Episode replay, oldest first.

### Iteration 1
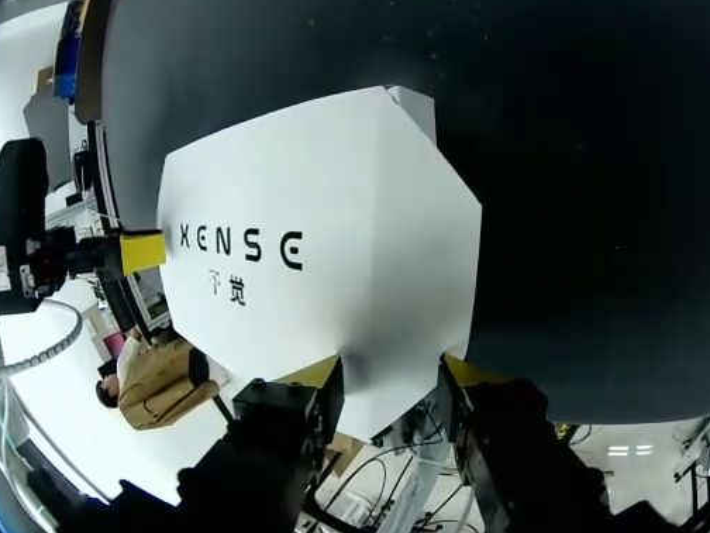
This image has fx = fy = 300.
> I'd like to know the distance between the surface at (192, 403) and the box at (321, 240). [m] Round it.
2.19 meters
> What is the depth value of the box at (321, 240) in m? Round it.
0.11 meters
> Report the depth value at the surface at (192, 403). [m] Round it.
1.70 meters

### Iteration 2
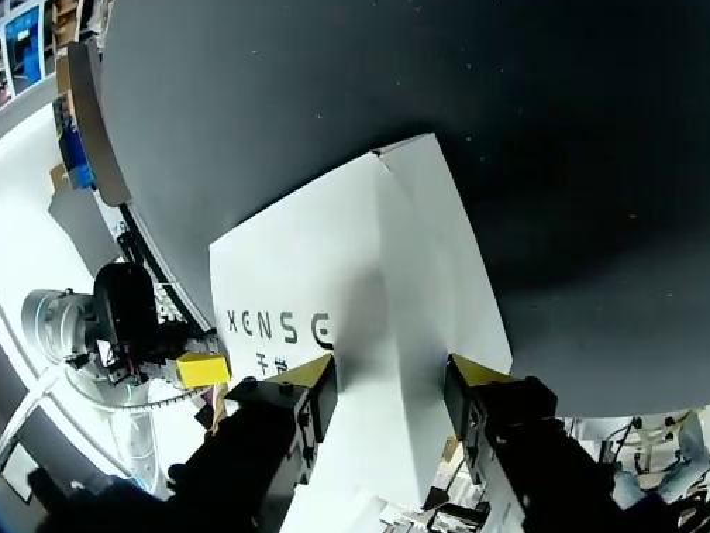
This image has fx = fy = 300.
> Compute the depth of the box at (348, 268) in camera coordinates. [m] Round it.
0.10 meters
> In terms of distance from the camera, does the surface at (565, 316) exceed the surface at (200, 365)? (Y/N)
N
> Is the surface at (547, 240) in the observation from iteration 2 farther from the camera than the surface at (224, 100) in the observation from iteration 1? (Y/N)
N
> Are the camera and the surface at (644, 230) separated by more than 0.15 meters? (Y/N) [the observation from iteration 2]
N
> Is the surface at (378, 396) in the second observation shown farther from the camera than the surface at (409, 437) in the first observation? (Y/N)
N
